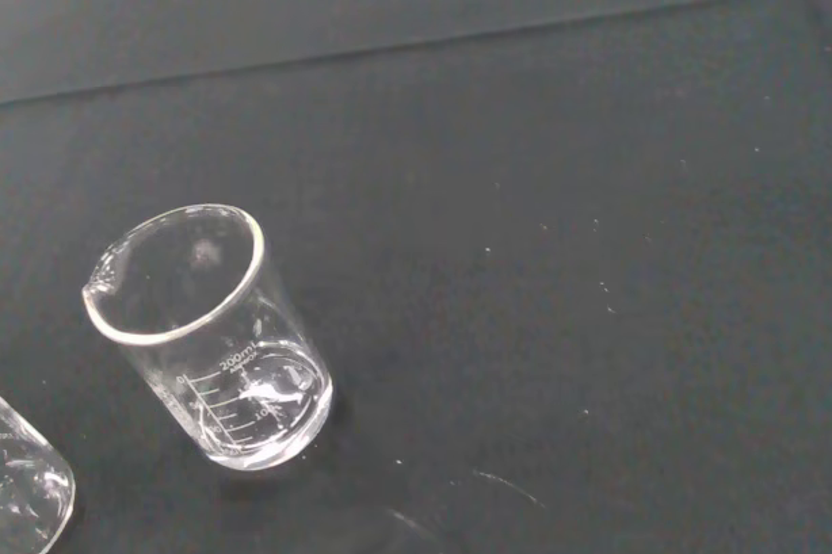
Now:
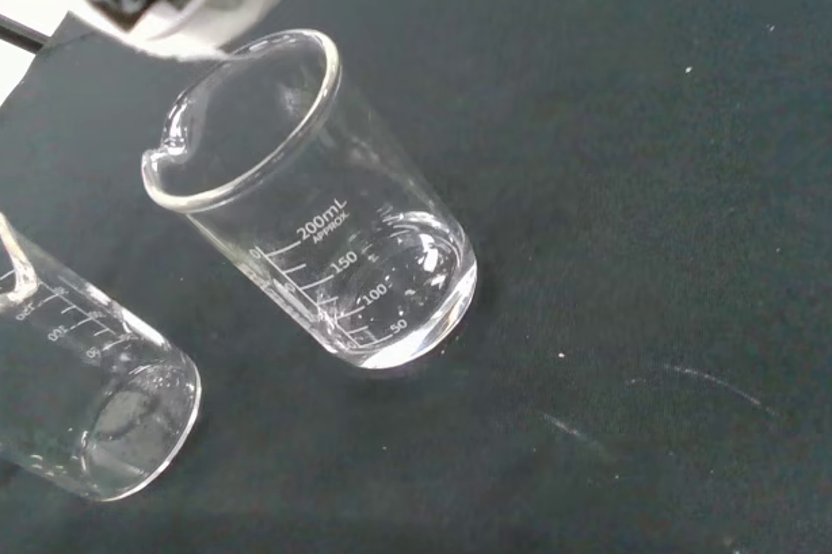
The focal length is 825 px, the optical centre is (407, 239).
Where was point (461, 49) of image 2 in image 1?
[311, 202]
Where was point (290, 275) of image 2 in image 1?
[203, 396]
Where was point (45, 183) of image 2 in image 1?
out of view
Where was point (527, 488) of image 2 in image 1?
out of view
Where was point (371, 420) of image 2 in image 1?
[243, 514]
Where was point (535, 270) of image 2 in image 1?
[378, 394]
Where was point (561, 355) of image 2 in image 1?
[399, 462]
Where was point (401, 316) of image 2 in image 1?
[276, 428]
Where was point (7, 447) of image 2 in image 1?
out of view
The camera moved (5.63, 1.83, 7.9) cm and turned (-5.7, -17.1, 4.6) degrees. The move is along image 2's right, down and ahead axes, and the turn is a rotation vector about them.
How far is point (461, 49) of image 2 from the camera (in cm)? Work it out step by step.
In image 1: (311, 202)
Lens distortion: small
Without the rotation = (311, 202) rotated by (5.7, 17.1, -4.6) degrees = (553, 116)
Disparity in x = 553 - 461 = 92 px
Pixels from centre = 553 - 407 = 146 px
Depth = (focal length × move right - pixels from centre × move ahead) / disparity = (825 × 5.63 - 146 × 7.9) / 92 = (4644.75 - 1153.4) / 92 = 3491.35 / 92 = 37.9 cm
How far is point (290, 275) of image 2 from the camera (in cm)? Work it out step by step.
In image 1: (203, 396)
Lens distortion: small
Without the rotation = (203, 396) rotated by (5.7, 17.1, -4.6) degrees = (464, 314)
Disparity in x = 464 - 290 = 174 px
Pixels from centre = 464 - 407 = 57 px
Depth = (focal length × move right - pixels from centre × move ahead) / disparity = (825 × 5.63 - 57 × 7.9) / 174 = (4644.75 - 450.3) / 174 = 4194.45 / 174 = 24.1 cm
